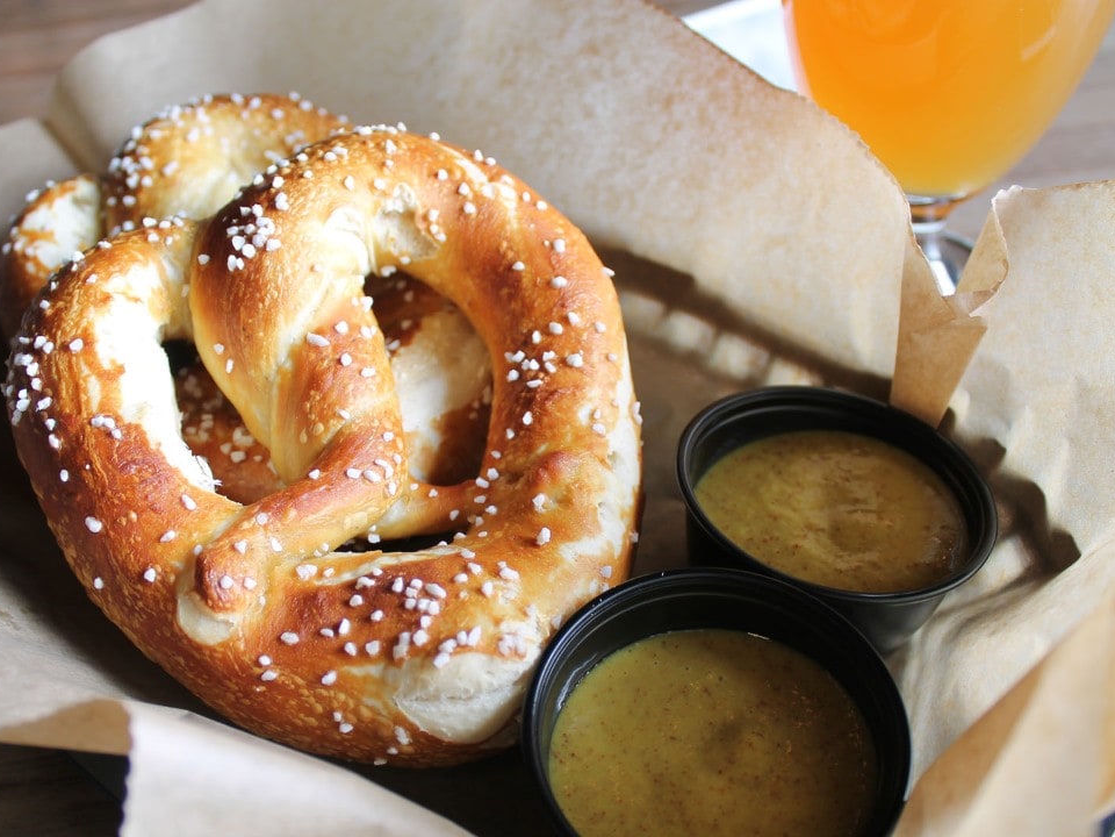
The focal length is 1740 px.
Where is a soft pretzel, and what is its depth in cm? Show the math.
Position in the image: (340, 450)
Edges: (103, 244), (549, 634)
Span in the image = √((549 - 103)² + (634 - 244)²) = 592 px
True span ≈ 11.7 cm
Depth = focal length · true span / span in the image = 1740 · 11.7 / 592 = 34.4 cm
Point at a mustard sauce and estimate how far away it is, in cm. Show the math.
Position in the image: (836, 512)
Edges: (699, 478), (964, 541)
Span in the image = √((964 - 699)² + (541 - 478)²) = 272 px
True span ≈ 5.7 cm
Depth = focal length · true span / span in the image = 1740 · 5.7 / 272 = 36.5 cm
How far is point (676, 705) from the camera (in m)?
0.320
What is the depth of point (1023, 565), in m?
0.357
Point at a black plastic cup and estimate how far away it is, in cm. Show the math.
Position in the image: (850, 419)
Edges: (690, 422), (984, 562)
Span in the image = √((984 - 690)² + (562 - 422)²) = 326 px
True span ≈ 6.9 cm
Depth = focal length · true span / span in the image = 1740 · 6.9 / 326 = 36.8 cm
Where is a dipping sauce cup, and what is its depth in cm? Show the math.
Position in the image: (717, 714)
Edges: (526, 699), (906, 731)
Span in the image = √((906 - 526)² + (731 - 699)²) = 381 px
True span ≈ 7.0 cm
Depth = focal length · true span / span in the image = 1740 · 7.0 / 381 = 32.0 cm
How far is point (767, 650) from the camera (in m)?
0.332
